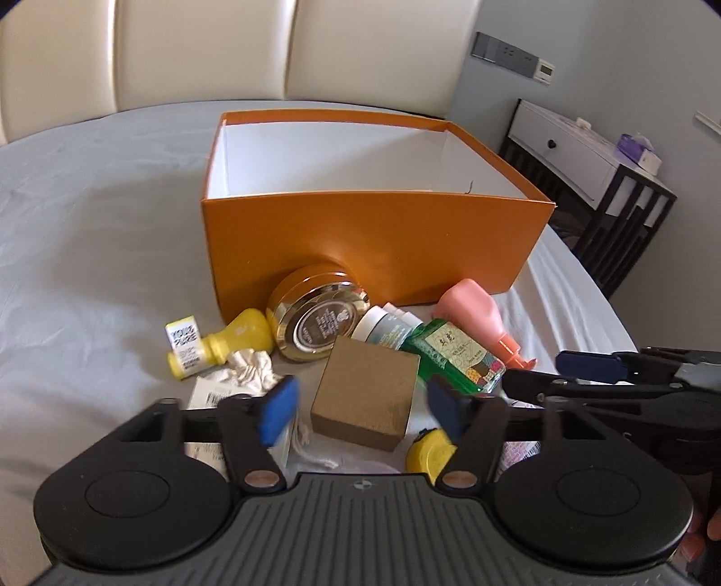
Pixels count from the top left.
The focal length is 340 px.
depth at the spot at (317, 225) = 0.219 m
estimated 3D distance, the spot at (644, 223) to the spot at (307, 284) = 1.101 m
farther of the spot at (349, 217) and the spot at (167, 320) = the spot at (167, 320)
